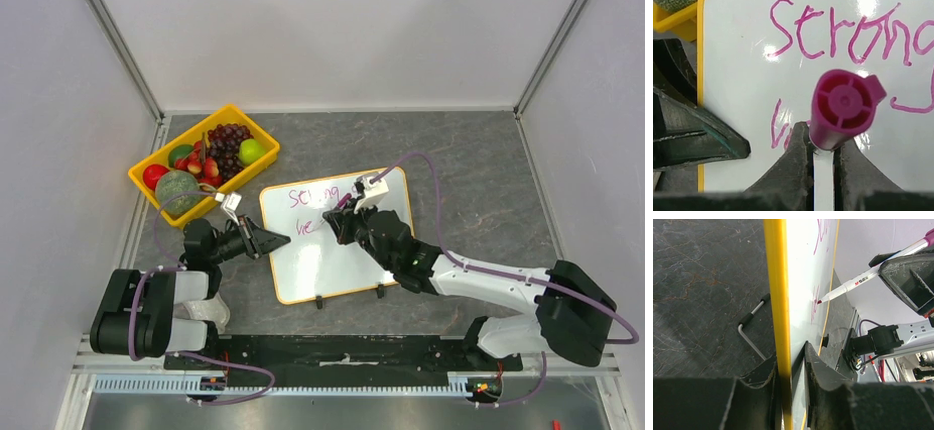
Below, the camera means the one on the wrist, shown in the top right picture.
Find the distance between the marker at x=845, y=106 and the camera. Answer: Depth: 68mm.
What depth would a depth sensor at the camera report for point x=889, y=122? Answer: Depth: 188mm.
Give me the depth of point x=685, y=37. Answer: Roughly 517mm from the viewpoint.
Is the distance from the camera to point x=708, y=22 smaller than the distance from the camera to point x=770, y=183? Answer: No
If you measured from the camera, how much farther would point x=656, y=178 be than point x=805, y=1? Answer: Point x=656, y=178 is 225mm farther back.
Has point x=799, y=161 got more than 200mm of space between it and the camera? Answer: No
